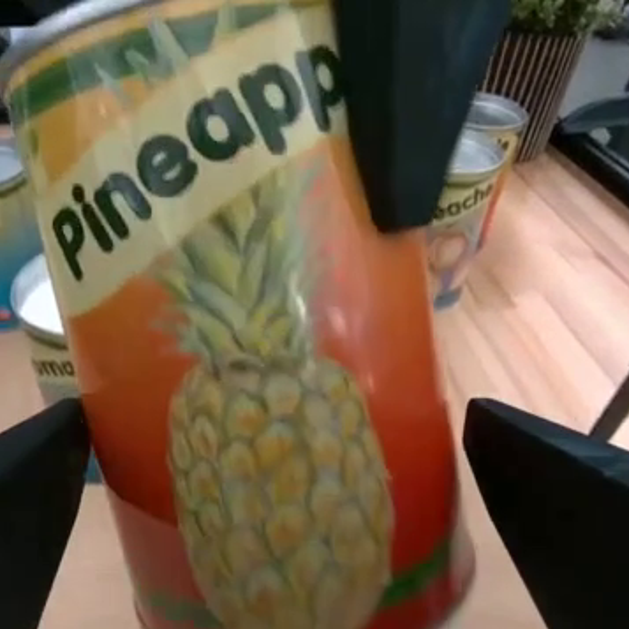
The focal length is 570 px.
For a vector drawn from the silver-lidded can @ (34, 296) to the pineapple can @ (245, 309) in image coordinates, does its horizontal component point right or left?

Right.

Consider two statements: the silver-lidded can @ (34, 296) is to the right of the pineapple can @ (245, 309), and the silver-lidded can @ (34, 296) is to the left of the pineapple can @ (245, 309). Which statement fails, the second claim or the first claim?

The first claim.

